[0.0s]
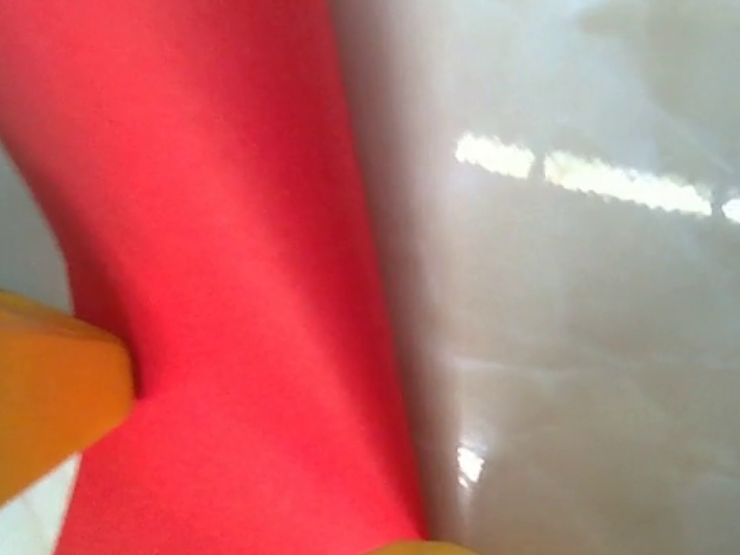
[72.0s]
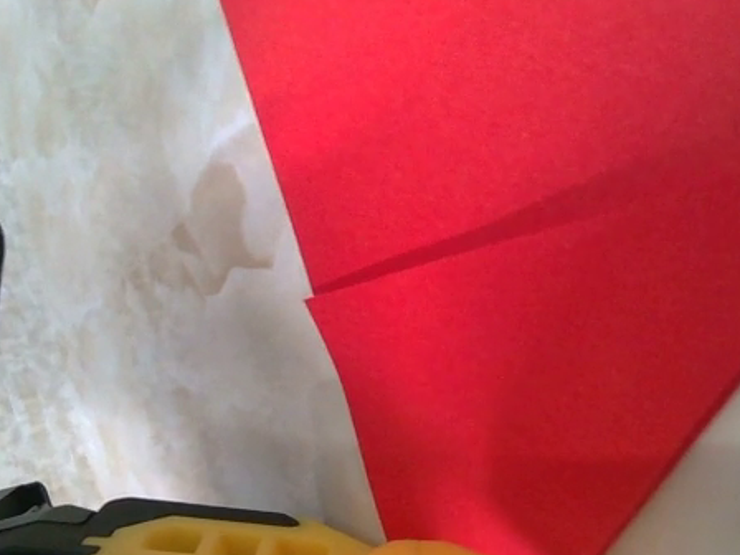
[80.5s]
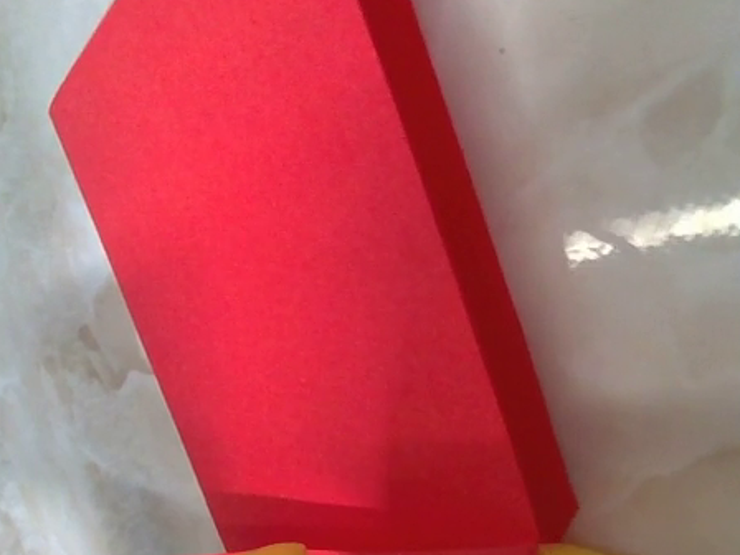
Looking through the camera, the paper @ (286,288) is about 110 millimeters away.
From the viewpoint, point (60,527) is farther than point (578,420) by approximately 159 millimeters.
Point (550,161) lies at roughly 80 millimeters from the camera.
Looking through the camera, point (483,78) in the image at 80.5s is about 85 millimeters away.
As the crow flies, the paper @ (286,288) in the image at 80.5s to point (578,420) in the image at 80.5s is 52 millimeters.
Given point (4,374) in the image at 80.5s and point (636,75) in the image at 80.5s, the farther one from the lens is point (4,374) in the image at 80.5s.
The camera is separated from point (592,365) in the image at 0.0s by 79 millimeters.
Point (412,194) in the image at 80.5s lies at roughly 87 millimeters from the camera.
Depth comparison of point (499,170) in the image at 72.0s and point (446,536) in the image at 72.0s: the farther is point (446,536) in the image at 72.0s.
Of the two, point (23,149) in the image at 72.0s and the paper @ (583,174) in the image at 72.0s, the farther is point (23,149) in the image at 72.0s.
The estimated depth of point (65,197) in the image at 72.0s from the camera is 227 millimeters.
